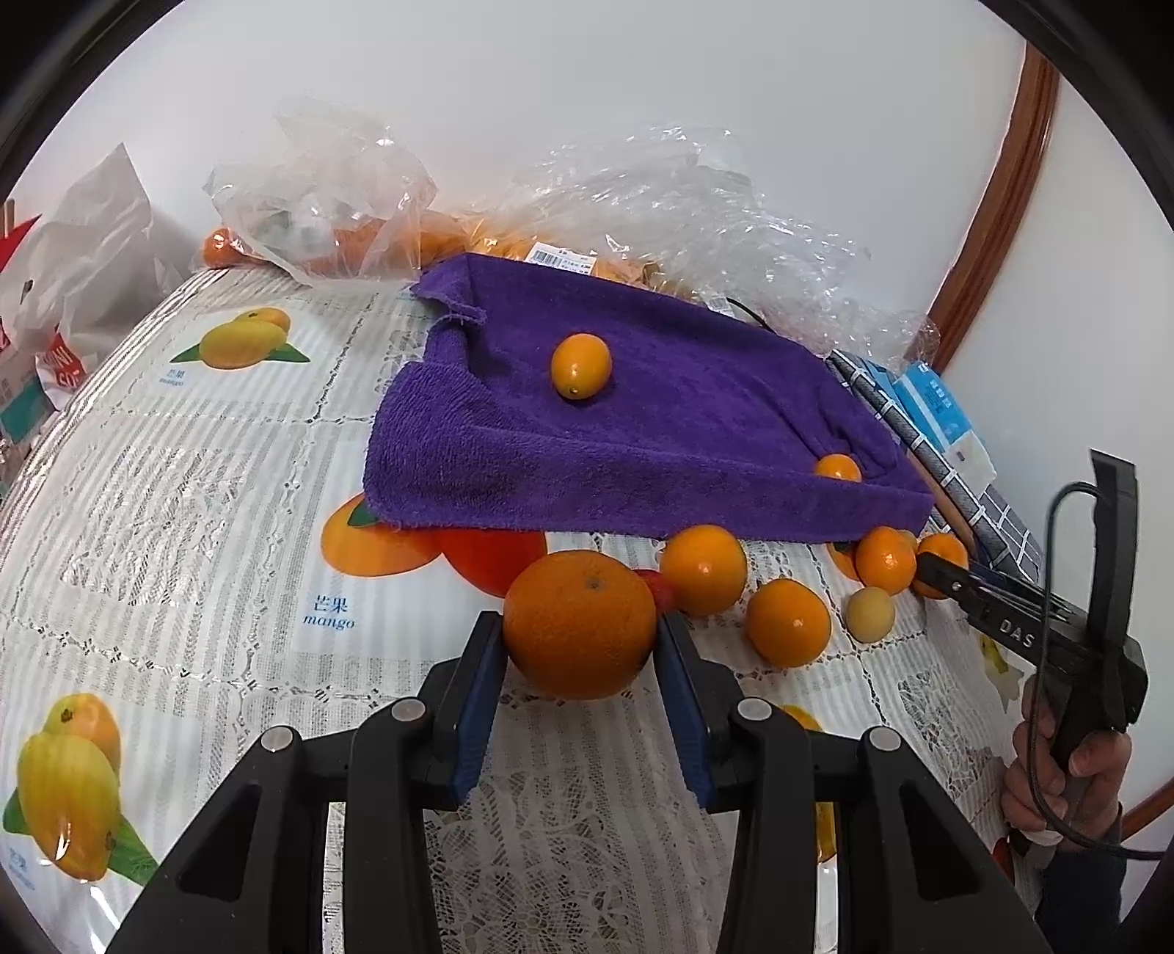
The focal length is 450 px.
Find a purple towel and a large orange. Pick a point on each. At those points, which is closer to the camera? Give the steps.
Purple towel: pixel (711, 422), depth ≈ 26.8 cm
Large orange: pixel (580, 617), depth ≈ 10.5 cm
Depths: 10.5 < 26.8
Closer: large orange
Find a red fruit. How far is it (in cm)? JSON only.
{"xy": [666, 591], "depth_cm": 14.9}
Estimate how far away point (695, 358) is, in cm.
33.7
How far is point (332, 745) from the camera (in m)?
0.069
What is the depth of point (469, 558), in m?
0.153
